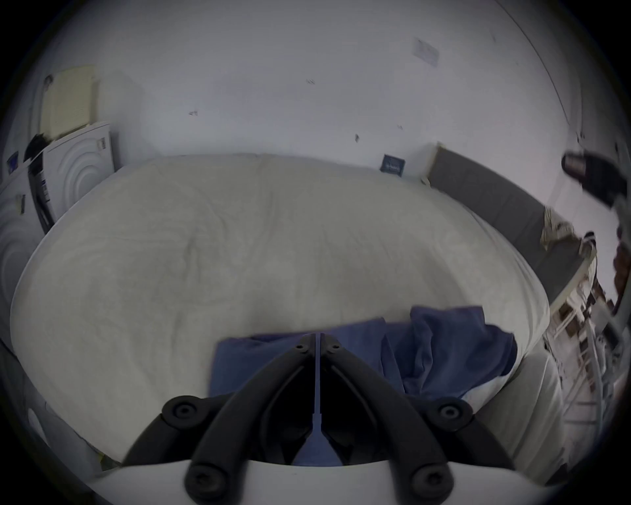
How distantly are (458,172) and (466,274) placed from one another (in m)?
0.87

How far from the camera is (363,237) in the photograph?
39.3 cm

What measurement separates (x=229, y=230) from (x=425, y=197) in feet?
2.52

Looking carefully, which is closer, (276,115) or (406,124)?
(276,115)

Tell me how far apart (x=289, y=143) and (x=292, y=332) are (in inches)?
41.35

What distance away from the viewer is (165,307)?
7.66 inches

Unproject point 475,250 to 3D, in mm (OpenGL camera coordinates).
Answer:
(503, 8, -453)

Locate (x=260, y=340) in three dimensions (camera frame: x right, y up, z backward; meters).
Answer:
(-0.065, -0.102, -0.198)

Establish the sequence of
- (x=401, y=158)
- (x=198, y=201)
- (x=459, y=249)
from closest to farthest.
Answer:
(x=198, y=201), (x=459, y=249), (x=401, y=158)

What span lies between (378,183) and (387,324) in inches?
25.56

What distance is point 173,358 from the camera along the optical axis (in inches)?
5.95

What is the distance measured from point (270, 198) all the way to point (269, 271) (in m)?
0.24

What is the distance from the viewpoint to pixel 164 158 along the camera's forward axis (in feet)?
2.30

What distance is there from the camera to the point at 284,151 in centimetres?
98.5

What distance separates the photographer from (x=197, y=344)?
0.17 metres

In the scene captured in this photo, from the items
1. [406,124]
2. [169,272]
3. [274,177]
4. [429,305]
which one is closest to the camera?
[169,272]

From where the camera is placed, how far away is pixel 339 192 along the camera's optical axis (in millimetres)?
553

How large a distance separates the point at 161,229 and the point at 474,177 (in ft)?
4.35

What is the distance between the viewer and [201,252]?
0.28 m

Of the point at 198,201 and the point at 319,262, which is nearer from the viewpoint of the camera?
the point at 319,262

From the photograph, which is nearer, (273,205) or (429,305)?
(429,305)

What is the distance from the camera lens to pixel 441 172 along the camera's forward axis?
3.233 feet

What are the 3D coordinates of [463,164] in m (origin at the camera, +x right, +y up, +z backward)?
(0.872, 0.522, -0.798)
